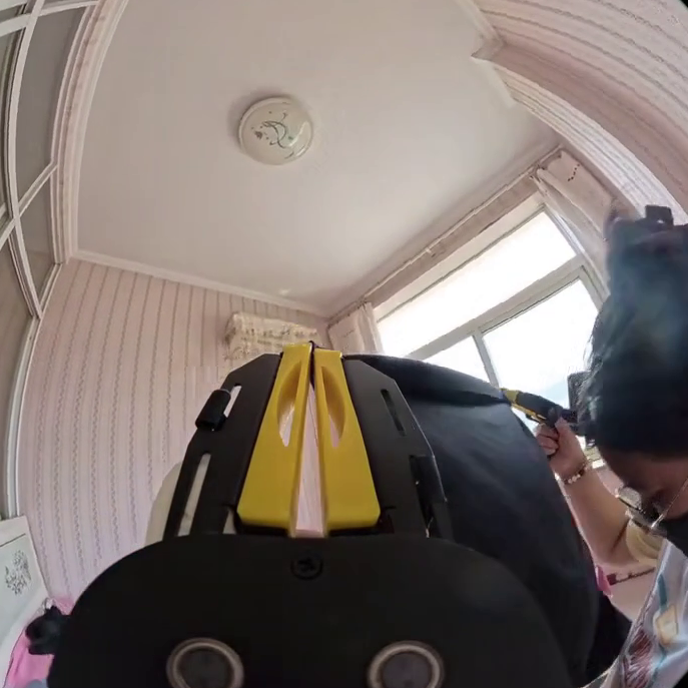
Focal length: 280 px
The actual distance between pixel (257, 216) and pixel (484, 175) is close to 7ft.
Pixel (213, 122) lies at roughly 4ft from the camera.
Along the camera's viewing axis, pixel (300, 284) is 10ft out.
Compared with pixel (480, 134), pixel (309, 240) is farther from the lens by 2ft.
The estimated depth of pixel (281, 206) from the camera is 7ft.
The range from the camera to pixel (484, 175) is 7ft.
